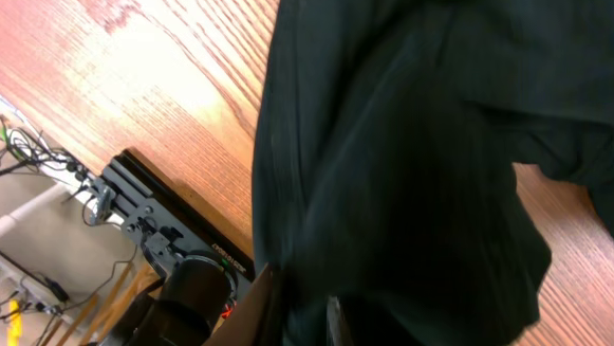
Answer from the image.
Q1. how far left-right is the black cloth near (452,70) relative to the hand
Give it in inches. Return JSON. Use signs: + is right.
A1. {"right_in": 3.9}

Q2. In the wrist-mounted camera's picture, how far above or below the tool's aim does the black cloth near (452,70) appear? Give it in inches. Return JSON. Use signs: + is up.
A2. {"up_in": 0.9}

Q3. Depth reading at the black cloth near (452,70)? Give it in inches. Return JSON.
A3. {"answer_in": 9.2}

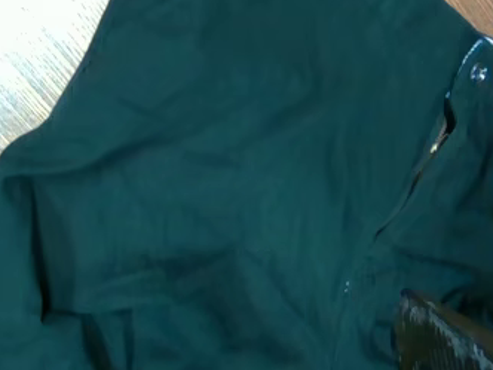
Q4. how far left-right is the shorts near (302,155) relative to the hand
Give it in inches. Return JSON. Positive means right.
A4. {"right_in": 3.0}

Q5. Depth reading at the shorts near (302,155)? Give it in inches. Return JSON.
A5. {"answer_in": 12.7}

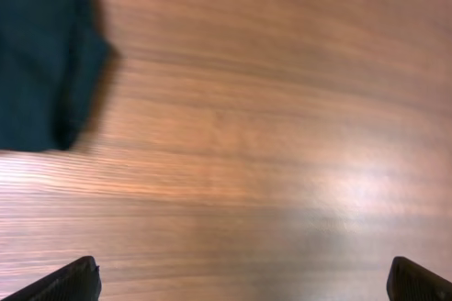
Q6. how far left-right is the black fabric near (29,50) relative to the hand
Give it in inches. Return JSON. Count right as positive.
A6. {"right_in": -7.1}

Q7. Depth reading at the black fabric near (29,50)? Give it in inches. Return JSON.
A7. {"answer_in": 9.7}

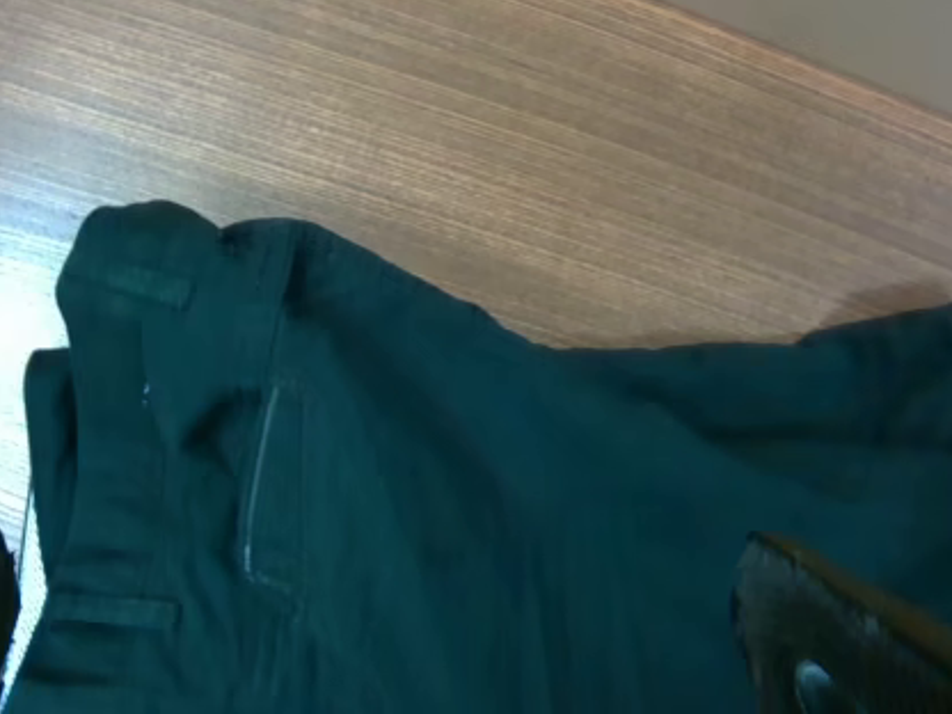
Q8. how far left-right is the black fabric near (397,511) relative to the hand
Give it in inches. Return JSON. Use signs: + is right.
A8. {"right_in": 0.3}

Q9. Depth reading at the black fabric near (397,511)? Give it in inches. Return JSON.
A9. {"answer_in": 12.9}

